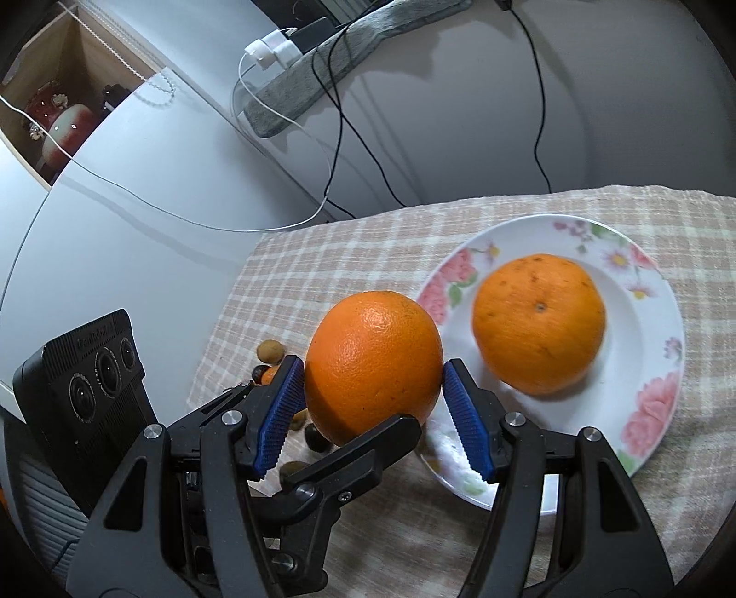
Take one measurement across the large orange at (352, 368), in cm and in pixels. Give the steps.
True size ≈ 5.8 cm
Opposite edges: (305, 381), (441, 344)
Size in the image = √((441 − 305)² + (381 − 344)²) = 141 px
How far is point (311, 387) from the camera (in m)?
0.11
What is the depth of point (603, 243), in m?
0.13
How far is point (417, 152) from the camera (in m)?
0.40
